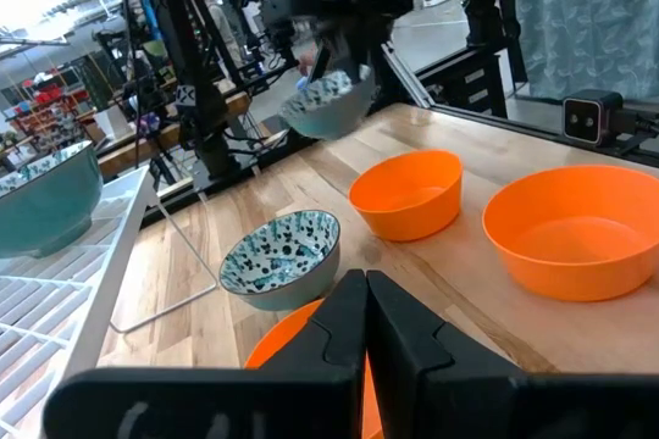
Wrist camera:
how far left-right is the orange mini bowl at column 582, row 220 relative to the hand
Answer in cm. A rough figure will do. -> 20 cm to the right
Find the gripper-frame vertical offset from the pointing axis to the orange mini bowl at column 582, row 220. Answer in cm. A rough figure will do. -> 5 cm down
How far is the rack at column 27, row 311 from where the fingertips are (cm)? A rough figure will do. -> Around 24 cm
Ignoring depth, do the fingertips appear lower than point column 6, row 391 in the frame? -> No
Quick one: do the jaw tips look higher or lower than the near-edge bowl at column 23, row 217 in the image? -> Lower
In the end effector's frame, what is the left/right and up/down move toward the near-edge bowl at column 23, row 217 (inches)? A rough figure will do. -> 8 in to the left, then 1 in down
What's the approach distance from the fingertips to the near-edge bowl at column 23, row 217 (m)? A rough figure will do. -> Around 0.14 m
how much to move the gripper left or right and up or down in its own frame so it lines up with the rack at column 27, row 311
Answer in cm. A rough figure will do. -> 20 cm to the left, then 8 cm down
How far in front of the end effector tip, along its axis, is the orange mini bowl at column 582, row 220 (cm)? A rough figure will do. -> Around 21 cm
